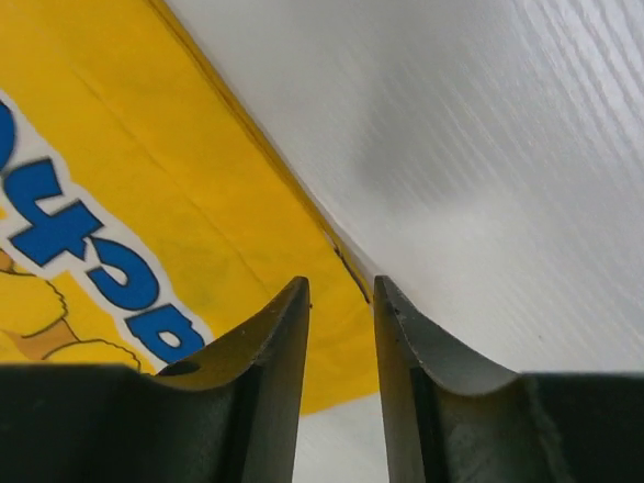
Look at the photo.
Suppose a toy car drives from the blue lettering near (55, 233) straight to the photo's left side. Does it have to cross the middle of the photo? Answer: no
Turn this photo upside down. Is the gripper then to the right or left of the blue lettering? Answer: left
